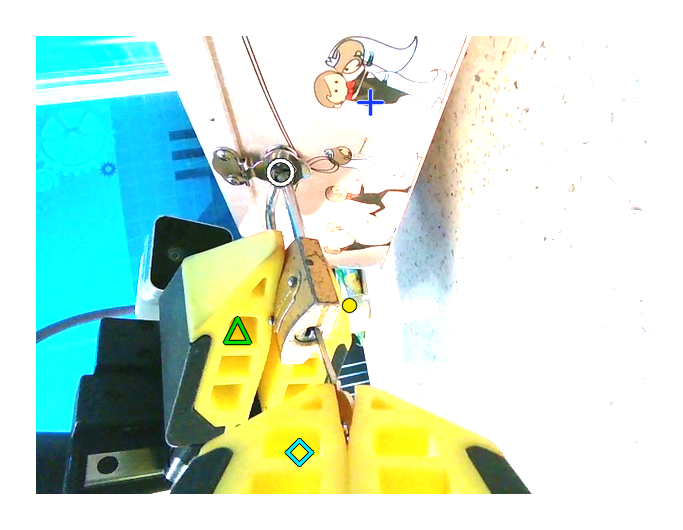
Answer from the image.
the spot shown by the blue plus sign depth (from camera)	12.3 centimetres.
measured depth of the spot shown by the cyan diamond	7.3 centimetres.
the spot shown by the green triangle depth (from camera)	11.6 centimetres.
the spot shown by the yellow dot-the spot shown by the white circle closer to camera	The spot shown by the white circle.
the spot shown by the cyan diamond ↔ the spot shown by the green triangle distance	5.2 centimetres.
